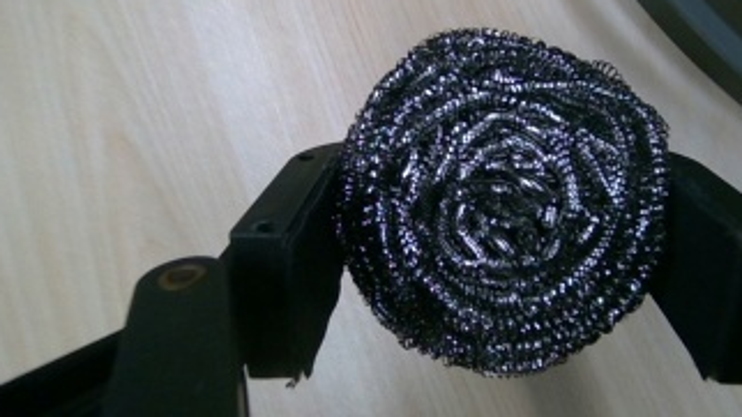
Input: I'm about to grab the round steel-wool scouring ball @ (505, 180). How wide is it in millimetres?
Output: 48 mm wide.
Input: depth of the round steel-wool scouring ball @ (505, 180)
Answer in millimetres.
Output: Depth: 66 mm.
